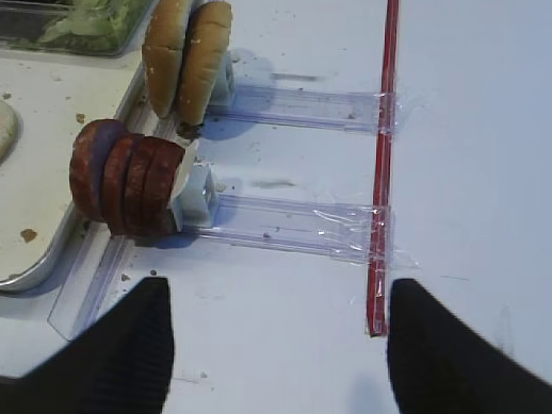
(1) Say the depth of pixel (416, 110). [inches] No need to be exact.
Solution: roughly 16 inches
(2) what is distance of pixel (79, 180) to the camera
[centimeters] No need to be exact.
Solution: roughly 29 centimeters
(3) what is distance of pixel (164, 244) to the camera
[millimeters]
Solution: roughly 341 millimeters
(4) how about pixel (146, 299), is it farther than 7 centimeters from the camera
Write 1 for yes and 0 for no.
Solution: 1
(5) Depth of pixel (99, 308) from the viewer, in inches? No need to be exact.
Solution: roughly 13 inches
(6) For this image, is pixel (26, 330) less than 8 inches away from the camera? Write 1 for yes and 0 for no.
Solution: 0
